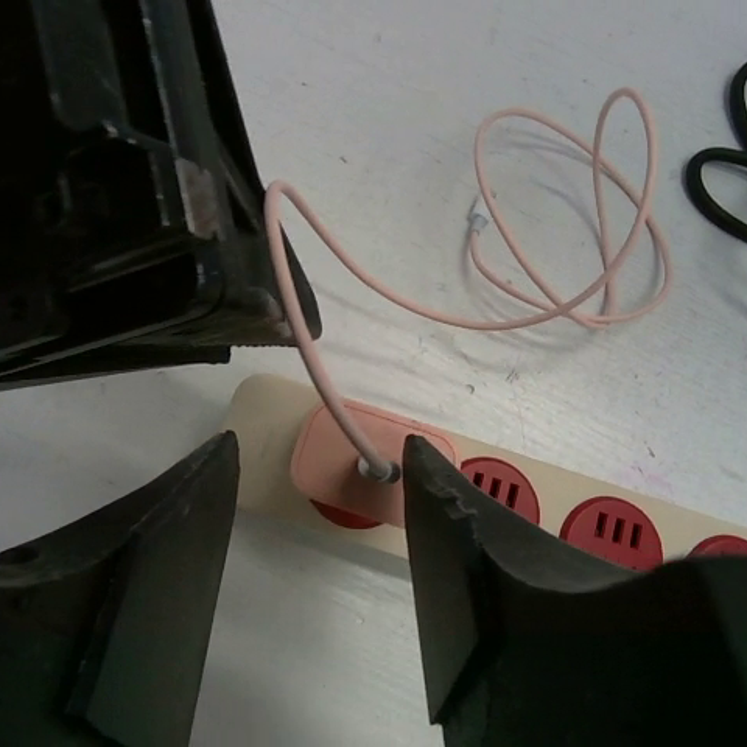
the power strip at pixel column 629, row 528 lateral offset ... Right 10.5 cm.
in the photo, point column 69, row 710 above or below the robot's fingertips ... Below.
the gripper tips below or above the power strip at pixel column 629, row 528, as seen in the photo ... Above.
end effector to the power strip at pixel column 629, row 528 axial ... 1.3 cm.
